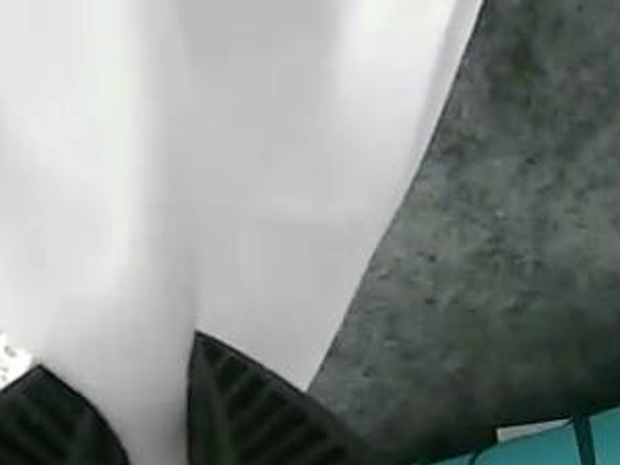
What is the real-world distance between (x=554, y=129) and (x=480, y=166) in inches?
0.68

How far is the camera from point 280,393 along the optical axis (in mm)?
116

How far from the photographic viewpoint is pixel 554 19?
19.3cm

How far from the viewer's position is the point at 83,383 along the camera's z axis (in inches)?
4.85

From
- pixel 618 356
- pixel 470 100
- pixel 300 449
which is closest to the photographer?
pixel 300 449

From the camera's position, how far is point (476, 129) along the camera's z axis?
0.670 feet

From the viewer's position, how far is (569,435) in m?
0.220

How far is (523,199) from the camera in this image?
0.213 metres

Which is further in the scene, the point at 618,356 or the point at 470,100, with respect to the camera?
the point at 618,356

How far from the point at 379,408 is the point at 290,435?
0.444 ft

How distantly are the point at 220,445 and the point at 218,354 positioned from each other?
0.76 inches

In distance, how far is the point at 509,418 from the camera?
0.244 meters

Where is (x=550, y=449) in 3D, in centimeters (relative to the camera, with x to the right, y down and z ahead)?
(5.5, 4.9, 22.1)

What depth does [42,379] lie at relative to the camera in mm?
112

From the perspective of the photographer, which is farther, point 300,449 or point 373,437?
point 373,437

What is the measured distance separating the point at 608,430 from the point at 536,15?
0.094m

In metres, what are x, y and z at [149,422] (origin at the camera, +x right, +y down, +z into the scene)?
(-0.022, 0.026, 0.125)

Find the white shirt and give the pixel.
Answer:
[170, 77]
